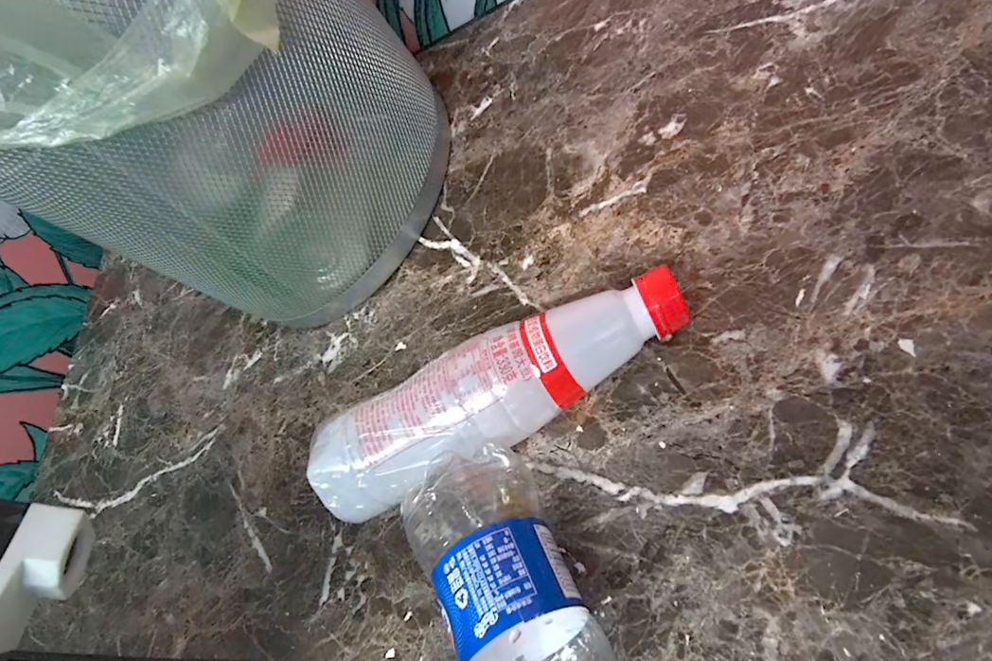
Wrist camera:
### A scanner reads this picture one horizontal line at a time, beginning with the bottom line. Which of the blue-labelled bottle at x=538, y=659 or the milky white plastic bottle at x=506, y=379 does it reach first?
The blue-labelled bottle.

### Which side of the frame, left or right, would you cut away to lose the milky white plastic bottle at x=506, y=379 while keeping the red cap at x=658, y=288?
Left.

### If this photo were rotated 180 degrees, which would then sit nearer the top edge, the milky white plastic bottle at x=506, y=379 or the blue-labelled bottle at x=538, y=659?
The blue-labelled bottle.

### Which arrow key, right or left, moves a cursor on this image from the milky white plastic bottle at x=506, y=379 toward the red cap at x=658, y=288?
Right.

